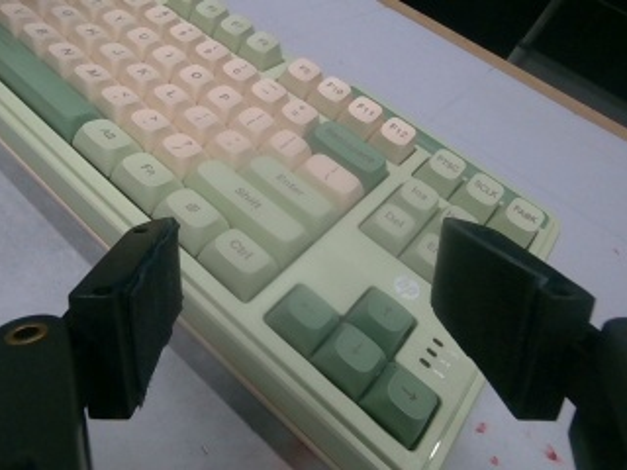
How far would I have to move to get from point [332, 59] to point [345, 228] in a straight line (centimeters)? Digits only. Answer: 19.4
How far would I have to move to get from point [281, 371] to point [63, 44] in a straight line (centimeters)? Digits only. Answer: 17.1
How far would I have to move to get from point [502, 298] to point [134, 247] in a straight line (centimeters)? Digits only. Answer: 7.1
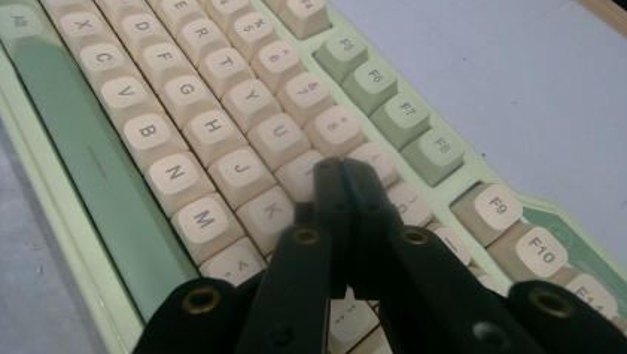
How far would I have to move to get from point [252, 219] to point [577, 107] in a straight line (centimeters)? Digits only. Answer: 22.0
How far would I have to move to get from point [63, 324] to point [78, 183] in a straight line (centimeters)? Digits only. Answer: 4.7
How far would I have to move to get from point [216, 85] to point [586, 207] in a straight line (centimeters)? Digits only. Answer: 19.3
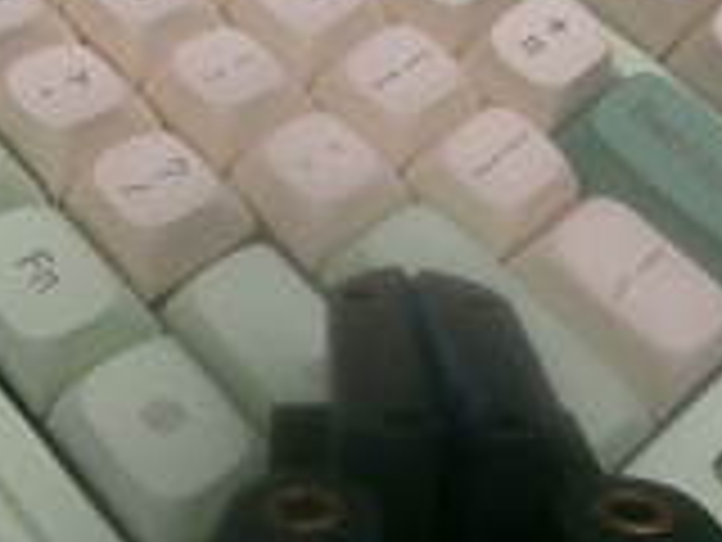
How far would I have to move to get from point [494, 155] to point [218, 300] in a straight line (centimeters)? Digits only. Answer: 4.2
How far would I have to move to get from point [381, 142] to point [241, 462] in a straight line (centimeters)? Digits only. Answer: 5.0
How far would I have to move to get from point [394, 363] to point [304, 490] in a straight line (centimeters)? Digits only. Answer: 1.7
